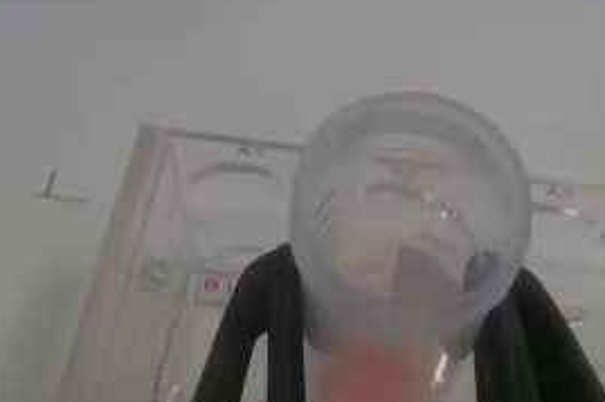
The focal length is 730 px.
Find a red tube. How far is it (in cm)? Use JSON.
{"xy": [403, 266], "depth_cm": 12.2}
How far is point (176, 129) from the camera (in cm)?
27.1
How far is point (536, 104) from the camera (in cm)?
28.0
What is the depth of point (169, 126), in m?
0.270
